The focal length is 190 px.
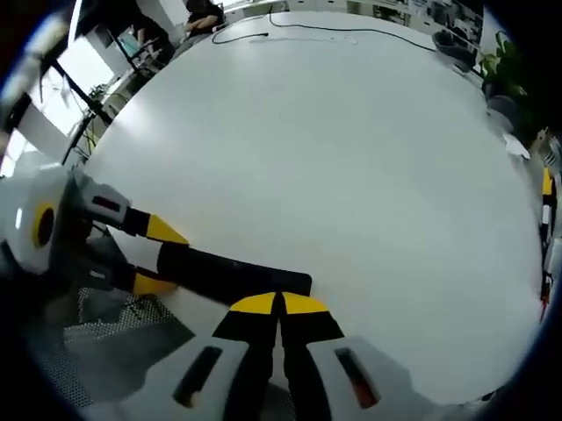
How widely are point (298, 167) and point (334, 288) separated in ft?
0.370

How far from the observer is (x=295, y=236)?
0.500ft

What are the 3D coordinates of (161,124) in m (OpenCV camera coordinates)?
(-0.227, -0.166, 0.272)

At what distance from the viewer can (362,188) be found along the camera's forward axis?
0.504 feet

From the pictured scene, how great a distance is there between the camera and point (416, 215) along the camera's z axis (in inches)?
5.27

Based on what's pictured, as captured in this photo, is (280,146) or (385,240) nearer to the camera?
(385,240)

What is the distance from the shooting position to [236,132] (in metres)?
0.209

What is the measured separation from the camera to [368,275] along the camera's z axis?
12.9 centimetres

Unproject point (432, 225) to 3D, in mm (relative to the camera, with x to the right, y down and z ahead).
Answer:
(139, 13, 127)

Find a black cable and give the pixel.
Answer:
(309,27)

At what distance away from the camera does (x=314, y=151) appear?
0.177m

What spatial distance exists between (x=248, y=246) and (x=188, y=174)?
12.3cm

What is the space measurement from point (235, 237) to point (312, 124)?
146 mm

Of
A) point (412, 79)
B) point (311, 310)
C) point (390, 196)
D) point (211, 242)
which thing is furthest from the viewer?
point (412, 79)

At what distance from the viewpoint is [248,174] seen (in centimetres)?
18.3

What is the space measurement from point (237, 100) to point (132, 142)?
265mm

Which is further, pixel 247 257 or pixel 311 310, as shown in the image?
pixel 247 257

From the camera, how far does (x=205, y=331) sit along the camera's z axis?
0.447 ft

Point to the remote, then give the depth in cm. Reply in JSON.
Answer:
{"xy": [233, 274], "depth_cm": 14.1}
